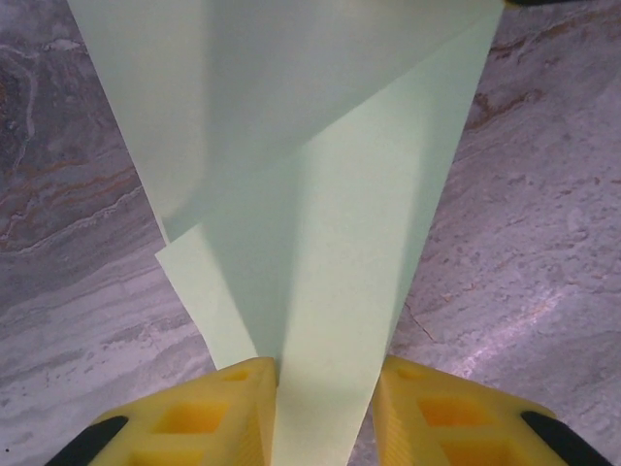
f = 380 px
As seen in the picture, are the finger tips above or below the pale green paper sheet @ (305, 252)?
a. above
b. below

b

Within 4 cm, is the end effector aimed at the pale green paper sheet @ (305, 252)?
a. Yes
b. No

a

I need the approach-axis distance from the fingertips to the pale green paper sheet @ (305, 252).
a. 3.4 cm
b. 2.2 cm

b

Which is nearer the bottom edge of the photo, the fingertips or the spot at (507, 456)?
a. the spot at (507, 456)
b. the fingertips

a

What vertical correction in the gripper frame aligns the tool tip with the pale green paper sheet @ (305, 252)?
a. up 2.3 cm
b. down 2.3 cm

a

